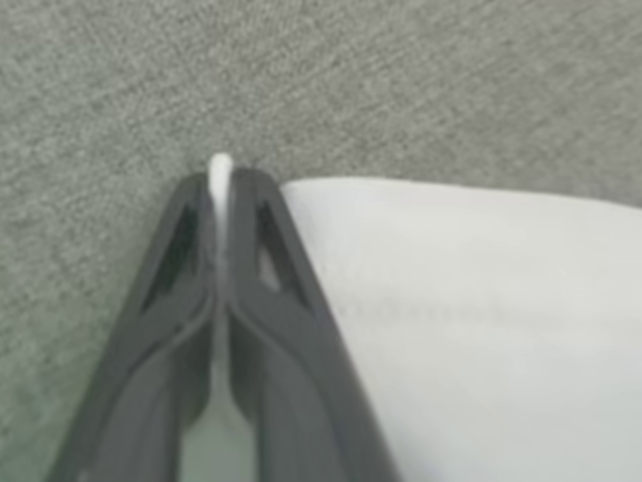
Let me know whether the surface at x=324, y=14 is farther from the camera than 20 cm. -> No.
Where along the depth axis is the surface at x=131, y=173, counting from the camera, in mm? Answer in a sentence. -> The camera is separated from the surface at x=131, y=173 by 91 mm.
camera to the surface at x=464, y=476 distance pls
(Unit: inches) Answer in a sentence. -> In camera coordinates, the surface at x=464, y=476 has a depth of 4.2 in.
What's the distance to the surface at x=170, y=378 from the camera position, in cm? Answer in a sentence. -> The surface at x=170, y=378 appears at a camera distance of 7.7 cm.
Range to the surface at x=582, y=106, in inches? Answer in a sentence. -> The camera sees the surface at x=582, y=106 at a depth of 4.6 in.
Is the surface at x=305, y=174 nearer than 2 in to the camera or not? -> No.
